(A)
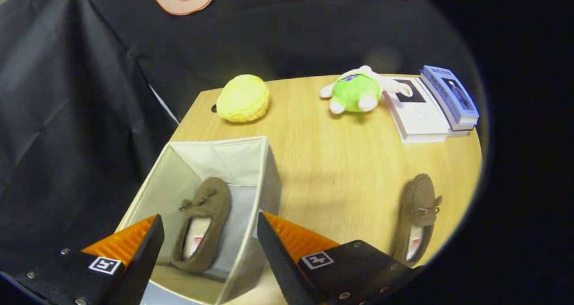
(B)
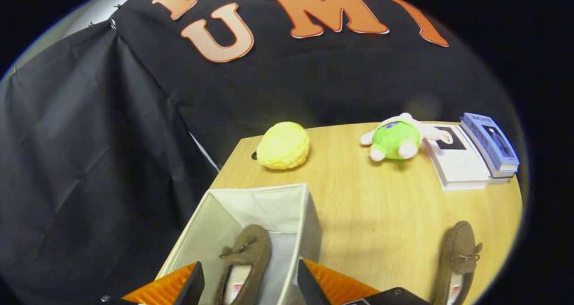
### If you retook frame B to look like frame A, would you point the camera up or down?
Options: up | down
down

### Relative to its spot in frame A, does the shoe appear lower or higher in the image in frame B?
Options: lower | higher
lower

